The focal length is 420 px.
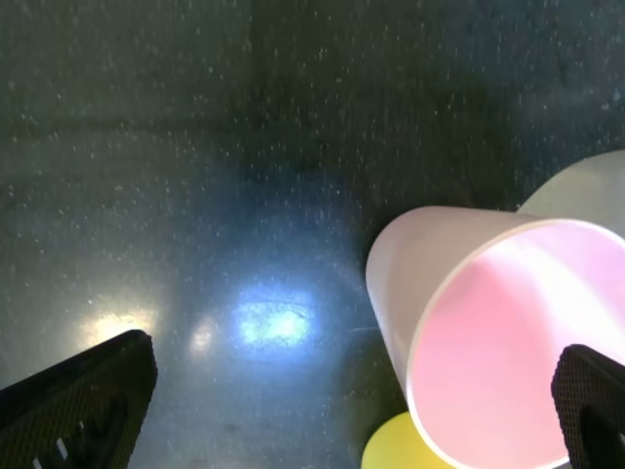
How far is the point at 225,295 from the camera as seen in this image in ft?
0.60

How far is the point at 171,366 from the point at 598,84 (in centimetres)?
24.0

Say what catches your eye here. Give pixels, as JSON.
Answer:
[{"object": "pink cup", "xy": [517, 345]}]

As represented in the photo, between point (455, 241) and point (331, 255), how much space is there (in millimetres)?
72

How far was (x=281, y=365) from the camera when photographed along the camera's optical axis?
194mm

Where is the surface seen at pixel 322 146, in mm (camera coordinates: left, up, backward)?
(-4, 37, -177)

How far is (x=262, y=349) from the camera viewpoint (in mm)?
190

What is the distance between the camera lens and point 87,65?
0.15 meters

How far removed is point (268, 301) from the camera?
0.19 m

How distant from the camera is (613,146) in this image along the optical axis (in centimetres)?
20.7

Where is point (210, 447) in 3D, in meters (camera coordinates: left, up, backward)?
(0.047, -0.098, -0.196)

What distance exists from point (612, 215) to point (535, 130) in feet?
0.22

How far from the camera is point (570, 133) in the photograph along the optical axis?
0.20 metres

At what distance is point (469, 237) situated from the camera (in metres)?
0.12

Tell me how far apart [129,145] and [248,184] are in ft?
0.15

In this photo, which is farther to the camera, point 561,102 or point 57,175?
point 561,102

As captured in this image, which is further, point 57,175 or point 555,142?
point 555,142
